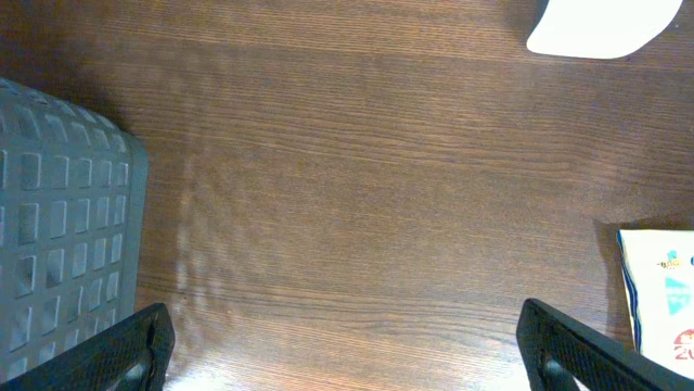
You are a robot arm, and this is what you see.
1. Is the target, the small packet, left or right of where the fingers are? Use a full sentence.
With respect to the fingers, the small packet is located on the right.
